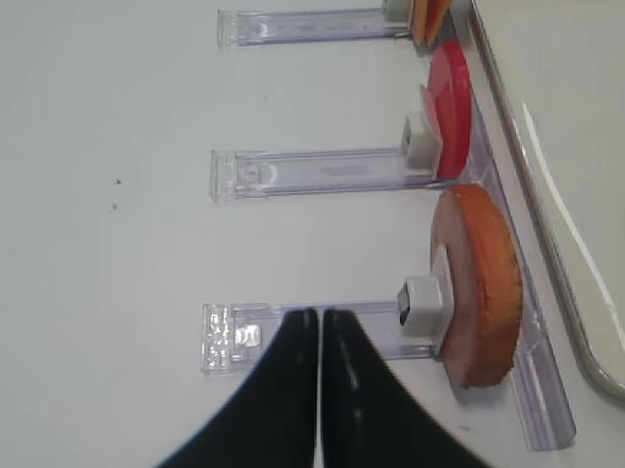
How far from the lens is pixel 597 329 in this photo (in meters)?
0.331

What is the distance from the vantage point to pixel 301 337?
103 millimetres

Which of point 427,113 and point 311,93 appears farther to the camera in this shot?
point 311,93

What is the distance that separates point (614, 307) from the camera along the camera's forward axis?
33.9 cm

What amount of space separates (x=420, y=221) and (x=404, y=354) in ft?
0.293

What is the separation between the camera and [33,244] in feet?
1.287

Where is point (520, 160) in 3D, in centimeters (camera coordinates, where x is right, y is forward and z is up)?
(13.6, 39.0, 4.8)

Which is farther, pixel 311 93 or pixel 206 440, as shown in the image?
pixel 311 93

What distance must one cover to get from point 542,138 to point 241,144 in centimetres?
20.8

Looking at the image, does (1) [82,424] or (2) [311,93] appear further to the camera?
(2) [311,93]

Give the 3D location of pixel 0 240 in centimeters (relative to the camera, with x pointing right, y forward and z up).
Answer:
(-20.3, 39.5, -0.4)

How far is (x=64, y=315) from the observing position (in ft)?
1.192

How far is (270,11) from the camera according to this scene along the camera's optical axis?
19.82 inches

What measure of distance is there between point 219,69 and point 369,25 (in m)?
0.130

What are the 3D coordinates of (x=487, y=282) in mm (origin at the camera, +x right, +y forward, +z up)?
(74, 255, -20)

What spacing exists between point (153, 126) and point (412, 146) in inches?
7.67

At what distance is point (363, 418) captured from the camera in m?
0.079

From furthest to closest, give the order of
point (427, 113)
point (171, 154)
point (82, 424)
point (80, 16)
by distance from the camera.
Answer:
point (80, 16), point (171, 154), point (427, 113), point (82, 424)

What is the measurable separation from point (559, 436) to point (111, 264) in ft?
0.887

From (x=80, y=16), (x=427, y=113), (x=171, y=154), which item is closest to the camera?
(x=427, y=113)

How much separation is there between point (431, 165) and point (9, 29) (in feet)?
1.245

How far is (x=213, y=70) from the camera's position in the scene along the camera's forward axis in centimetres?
46.9

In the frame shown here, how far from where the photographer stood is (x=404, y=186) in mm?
396
